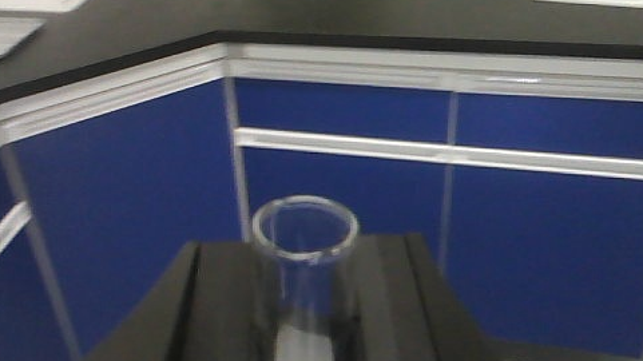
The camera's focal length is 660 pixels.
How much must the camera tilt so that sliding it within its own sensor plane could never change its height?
about 53°
